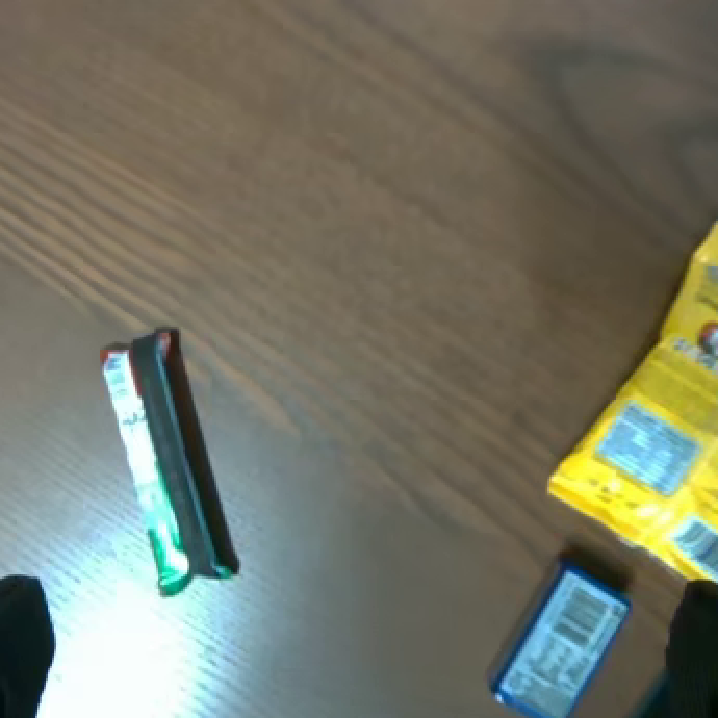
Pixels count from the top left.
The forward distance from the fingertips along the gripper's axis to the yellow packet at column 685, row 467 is 21.2 cm.
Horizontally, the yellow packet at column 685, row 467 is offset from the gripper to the right.
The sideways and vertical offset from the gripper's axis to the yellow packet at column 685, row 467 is 16.6 cm right and 11.7 cm down.
